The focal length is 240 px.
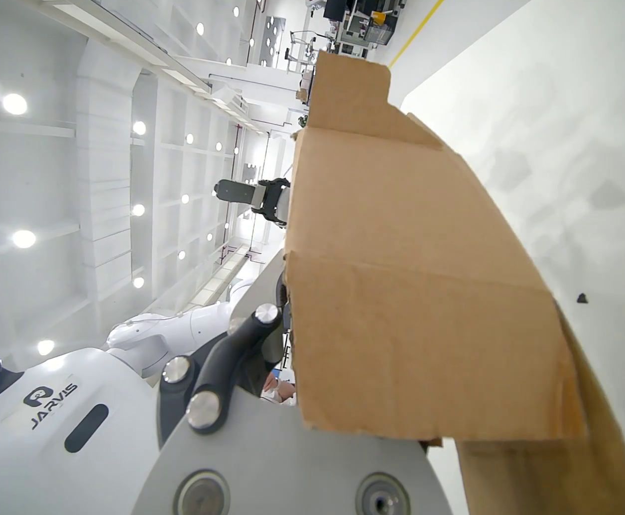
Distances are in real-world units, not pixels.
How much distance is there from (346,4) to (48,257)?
518.1 centimetres

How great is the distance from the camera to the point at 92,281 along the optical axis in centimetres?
364.5

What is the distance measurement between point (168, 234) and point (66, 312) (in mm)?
2224

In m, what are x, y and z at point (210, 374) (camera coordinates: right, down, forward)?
(-0.028, 0.032, 0.065)

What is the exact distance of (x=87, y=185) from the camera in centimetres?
337.7

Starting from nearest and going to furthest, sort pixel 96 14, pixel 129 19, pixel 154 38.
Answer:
pixel 96 14 → pixel 129 19 → pixel 154 38

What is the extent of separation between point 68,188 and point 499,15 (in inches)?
204.51

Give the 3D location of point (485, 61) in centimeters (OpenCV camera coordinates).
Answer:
(23.1, -25.9, 28.4)

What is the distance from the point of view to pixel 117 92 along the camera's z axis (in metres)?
3.436

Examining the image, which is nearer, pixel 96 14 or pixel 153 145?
pixel 96 14

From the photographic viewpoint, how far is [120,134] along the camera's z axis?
3.679 m

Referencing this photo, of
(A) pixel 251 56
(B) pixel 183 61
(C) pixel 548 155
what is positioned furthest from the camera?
(A) pixel 251 56

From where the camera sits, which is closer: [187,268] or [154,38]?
[154,38]

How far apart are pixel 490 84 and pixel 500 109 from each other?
0.051 meters

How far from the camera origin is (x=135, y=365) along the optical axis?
474 millimetres

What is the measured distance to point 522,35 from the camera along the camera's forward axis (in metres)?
0.225

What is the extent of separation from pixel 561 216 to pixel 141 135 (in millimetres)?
5537

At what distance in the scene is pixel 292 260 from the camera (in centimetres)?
6.2

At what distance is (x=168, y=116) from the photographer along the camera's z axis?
430.5cm

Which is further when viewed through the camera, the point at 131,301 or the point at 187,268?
the point at 187,268

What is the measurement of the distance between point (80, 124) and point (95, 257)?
6.711 feet

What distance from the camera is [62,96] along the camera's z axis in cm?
288.1

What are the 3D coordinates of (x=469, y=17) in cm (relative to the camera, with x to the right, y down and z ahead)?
(92.4, -140.1, 120.7)
